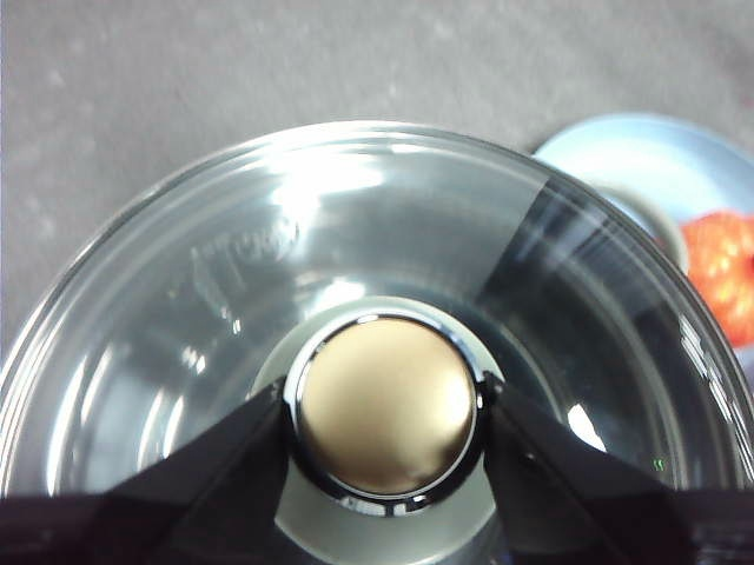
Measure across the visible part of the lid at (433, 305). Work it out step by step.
Real span ≈ 21.6 cm
Opposite edges: (38, 310), (699, 303)
Apparent span = sqrt((699 - 38)^2 + (310 - 303)^2) = 661 px
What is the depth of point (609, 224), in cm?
18.7
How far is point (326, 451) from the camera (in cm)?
10.9
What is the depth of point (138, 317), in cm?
18.8
